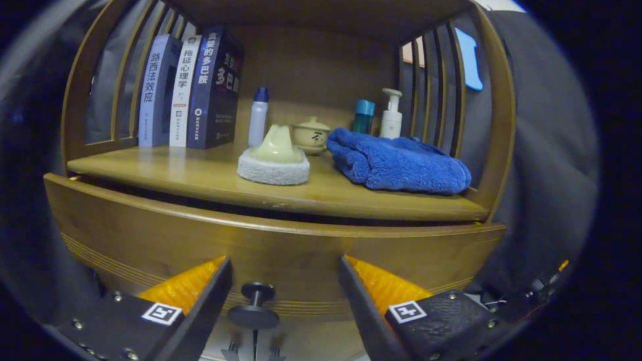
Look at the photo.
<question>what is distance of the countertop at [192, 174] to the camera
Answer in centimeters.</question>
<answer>18.5 cm</answer>
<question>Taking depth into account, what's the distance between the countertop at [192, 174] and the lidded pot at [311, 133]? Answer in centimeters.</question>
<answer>24.0 cm</answer>
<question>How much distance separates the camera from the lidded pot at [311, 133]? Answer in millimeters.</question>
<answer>379 mm</answer>
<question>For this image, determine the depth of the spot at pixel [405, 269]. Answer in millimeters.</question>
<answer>163 mm</answer>
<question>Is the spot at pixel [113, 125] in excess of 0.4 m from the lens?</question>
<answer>No</answer>
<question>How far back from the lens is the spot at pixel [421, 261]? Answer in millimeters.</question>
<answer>165 mm</answer>
